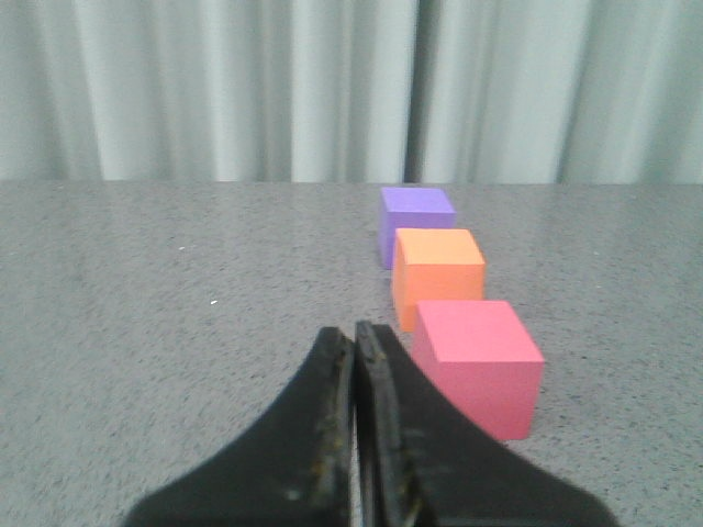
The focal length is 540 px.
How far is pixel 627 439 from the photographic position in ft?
1.09

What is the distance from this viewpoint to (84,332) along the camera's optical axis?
15.68 inches

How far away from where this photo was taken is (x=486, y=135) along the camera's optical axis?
2.407 feet

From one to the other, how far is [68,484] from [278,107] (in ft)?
1.64

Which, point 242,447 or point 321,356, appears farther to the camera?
point 321,356

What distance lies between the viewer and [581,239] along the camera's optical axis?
22.77 inches

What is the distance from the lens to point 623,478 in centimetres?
30.5

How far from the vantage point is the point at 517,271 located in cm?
50.9

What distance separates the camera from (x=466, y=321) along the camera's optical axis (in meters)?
0.33

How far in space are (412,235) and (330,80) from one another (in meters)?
0.31

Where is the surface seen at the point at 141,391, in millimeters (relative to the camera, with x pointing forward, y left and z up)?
(347, 135, -98)

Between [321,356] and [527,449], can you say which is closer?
[321,356]

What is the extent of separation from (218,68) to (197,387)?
1.336 ft

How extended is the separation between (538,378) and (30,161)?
2.142ft

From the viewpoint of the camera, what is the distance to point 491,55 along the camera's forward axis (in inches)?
26.96

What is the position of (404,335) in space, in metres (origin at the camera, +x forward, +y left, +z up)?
(0.413, -0.040, -0.074)

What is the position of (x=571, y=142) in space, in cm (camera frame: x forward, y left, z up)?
(75.4, -30.5, 13.5)

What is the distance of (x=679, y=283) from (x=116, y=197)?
23.31 inches

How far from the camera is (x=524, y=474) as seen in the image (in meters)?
0.07

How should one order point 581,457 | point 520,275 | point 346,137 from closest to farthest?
point 581,457
point 520,275
point 346,137

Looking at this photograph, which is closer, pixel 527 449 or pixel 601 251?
pixel 527 449

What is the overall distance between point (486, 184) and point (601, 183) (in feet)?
0.59

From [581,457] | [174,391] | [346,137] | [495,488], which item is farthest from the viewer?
[346,137]
